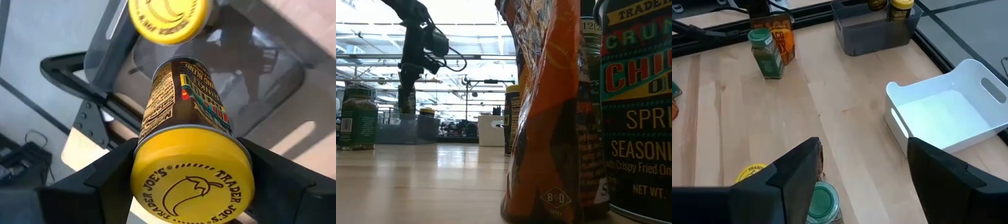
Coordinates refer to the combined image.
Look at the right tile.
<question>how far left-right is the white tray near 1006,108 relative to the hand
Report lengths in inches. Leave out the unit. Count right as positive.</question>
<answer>10.4</answer>
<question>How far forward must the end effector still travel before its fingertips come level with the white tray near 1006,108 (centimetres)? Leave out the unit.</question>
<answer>23.2</answer>
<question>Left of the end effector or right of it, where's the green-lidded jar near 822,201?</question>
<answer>left</answer>
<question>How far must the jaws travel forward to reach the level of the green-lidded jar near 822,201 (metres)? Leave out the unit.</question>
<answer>0.081</answer>
